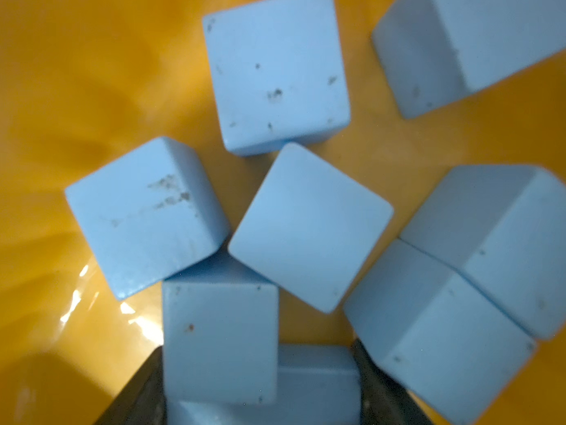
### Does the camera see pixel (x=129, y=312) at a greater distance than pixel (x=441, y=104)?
Yes.

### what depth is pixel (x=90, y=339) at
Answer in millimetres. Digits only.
97

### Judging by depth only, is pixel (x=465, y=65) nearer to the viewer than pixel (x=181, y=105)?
Yes.

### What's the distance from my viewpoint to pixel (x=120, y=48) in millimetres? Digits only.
74

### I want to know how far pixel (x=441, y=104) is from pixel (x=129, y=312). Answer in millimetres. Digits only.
117

